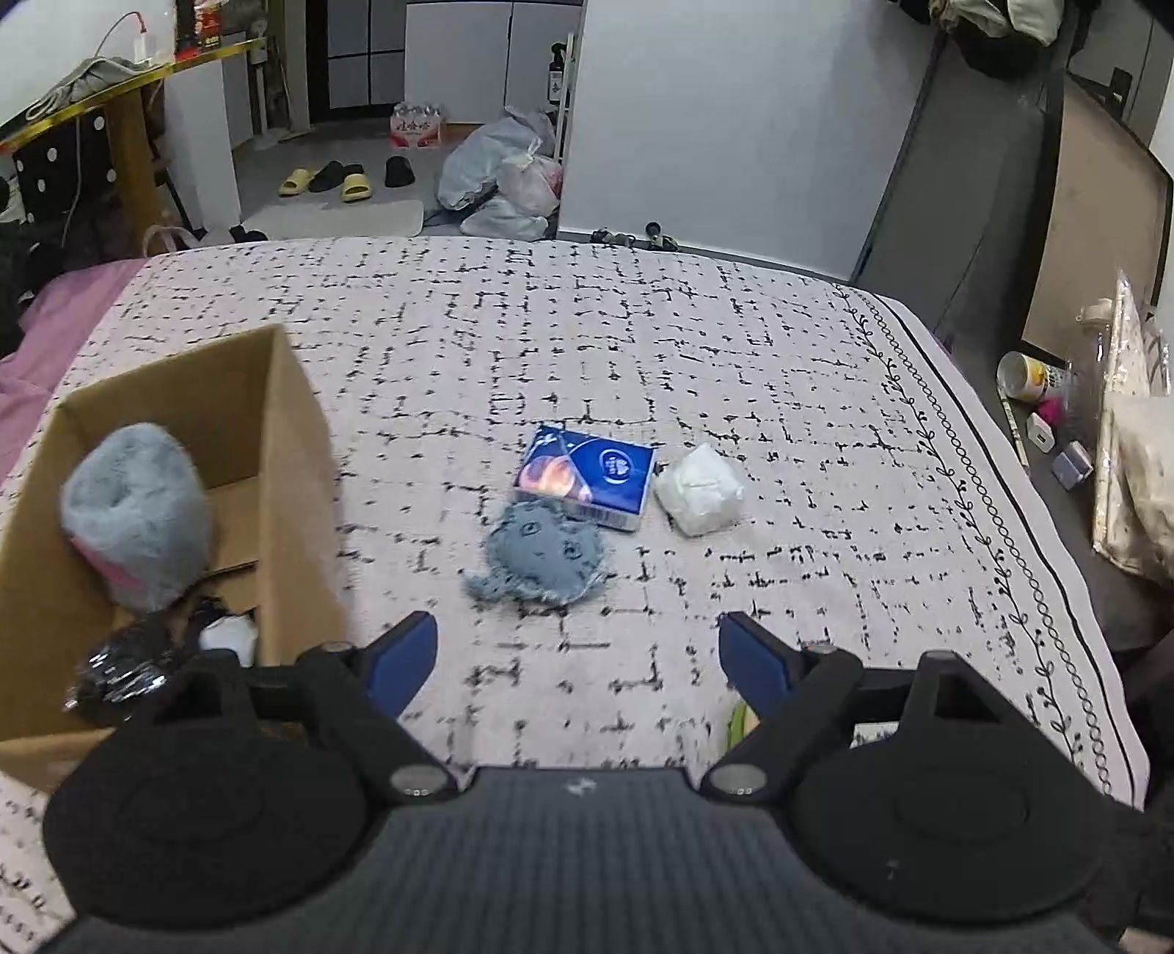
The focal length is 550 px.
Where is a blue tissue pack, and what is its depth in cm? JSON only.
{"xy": [596, 478], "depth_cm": 30.9}
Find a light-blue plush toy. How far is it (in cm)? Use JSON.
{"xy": [540, 555], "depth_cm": 27.5}
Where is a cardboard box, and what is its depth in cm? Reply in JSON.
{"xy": [238, 402], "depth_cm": 25.6}
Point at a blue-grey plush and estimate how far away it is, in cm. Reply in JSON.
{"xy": [136, 511], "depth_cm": 19.4}
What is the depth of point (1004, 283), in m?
0.52
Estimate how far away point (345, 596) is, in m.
0.25
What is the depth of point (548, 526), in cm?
28.9
